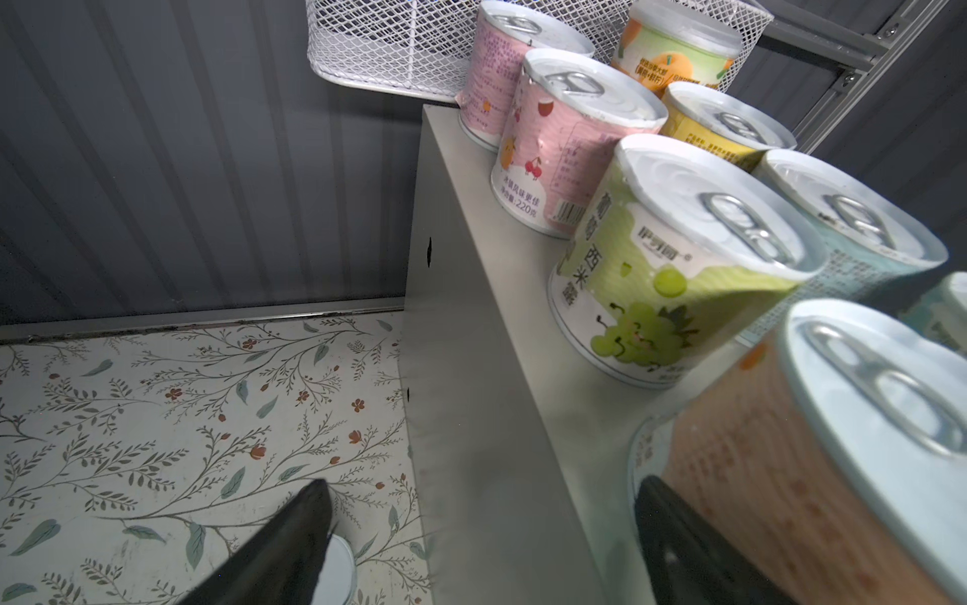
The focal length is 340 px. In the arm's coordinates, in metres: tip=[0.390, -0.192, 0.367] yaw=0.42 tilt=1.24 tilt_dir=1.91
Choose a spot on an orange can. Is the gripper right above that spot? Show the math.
Orange can: pixel (784, 472)
Where the gripper would land: below the image
Offset right in the image: about 0.050 m
Offset up in the image: about -0.006 m (measured parallel to the ground, though from here the point appears above the landing spot)
Image right, in the arm's axes = (cos(yaw), sin(yaw)) = (cos(0.42), sin(0.42)) = (0.913, 0.408)
Image up, in the arm's axes = (-sin(yaw), cos(yaw)) = (-0.408, 0.913)
Move = offset right * image right + offset up * image up = 0.050 * (0.913, 0.408) + (-0.006) * (-0.408, 0.913) = (0.048, 0.015) m
New position = tip + move = (0.390, -0.192) + (0.048, 0.015) = (0.438, -0.177) m
Length of the move = sqrt(0.048^2 + 0.015^2) = 0.050 m
Lined up (within 0.02 m)? 0.050 >= 0.02, so no
